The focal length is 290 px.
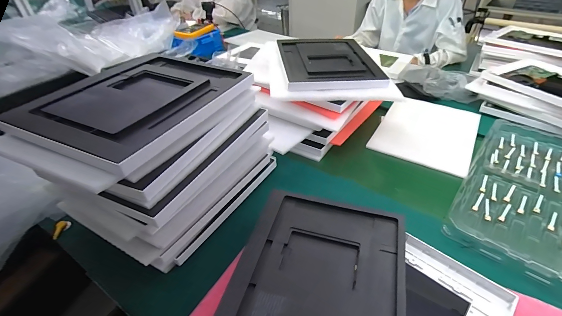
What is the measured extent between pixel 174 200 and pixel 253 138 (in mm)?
219

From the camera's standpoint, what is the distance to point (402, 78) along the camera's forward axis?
1048 mm

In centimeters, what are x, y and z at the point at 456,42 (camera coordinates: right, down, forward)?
(75.9, -49.7, 121.3)

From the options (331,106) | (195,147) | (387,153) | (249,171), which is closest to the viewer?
(195,147)

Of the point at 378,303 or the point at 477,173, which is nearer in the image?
the point at 378,303

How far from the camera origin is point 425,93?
94.1 cm

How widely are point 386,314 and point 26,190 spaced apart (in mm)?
725

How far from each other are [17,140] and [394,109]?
33.85 inches

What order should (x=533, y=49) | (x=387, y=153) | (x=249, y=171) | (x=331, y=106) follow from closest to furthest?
(x=249, y=171), (x=331, y=106), (x=387, y=153), (x=533, y=49)

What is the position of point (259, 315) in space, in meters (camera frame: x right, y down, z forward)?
(-0.029, 0.211, 0.382)

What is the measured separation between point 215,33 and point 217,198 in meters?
0.986

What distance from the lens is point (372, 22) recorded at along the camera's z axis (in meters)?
1.390

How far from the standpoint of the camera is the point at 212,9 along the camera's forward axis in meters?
1.510

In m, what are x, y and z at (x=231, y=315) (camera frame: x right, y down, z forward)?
(-0.066, 0.210, 0.383)

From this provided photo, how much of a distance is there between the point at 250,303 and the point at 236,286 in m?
0.031

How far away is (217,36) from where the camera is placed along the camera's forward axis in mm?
1316

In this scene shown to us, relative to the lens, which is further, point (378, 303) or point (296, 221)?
point (296, 221)

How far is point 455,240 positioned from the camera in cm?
50.9

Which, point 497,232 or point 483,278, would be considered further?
point 497,232

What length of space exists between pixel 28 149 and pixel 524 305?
725mm

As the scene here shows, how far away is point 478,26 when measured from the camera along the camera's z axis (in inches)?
54.67

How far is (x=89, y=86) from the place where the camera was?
505 millimetres

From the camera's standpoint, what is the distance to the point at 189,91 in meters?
0.496
